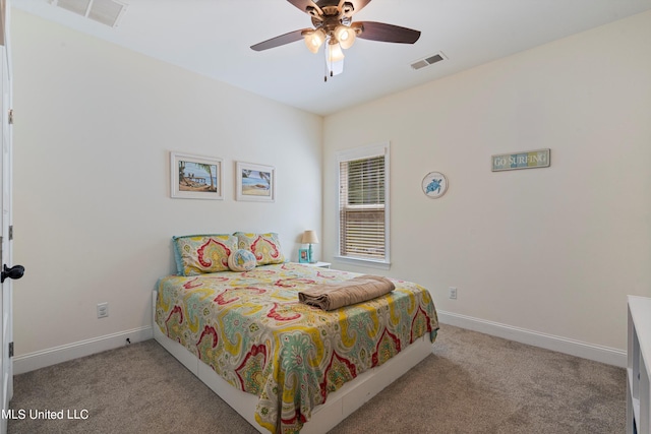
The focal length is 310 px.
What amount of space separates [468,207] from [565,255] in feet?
3.03

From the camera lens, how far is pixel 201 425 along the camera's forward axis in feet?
5.80

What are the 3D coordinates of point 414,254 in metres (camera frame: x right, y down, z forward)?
(1.07, 0.45, 3.70)

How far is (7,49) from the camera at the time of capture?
1701mm

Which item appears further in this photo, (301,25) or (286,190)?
(286,190)

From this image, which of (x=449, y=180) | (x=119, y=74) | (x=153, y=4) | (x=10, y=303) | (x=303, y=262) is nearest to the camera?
(x=10, y=303)

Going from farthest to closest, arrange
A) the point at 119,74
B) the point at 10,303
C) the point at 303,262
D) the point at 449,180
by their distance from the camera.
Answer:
the point at 303,262 > the point at 449,180 > the point at 119,74 > the point at 10,303

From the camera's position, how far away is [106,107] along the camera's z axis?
2.77 m

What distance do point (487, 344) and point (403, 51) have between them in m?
2.86

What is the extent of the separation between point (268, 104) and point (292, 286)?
2597 mm

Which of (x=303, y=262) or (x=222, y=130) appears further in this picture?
(x=303, y=262)

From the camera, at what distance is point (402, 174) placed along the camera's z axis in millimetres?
3816

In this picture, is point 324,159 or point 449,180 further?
point 324,159

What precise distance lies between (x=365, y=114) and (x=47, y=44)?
3270 mm

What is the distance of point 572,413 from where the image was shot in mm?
1888

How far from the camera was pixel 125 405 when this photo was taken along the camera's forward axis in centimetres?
195

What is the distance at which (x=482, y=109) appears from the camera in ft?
10.4

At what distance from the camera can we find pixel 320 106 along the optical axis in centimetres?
432

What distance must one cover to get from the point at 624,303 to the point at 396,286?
71.1 inches

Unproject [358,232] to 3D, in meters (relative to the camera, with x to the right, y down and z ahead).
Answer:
(0.47, 0.22, 4.35)

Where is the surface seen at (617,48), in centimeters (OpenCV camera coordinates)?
(234, -135, 246)

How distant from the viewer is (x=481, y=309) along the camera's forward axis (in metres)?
3.18

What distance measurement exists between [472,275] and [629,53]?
2245mm
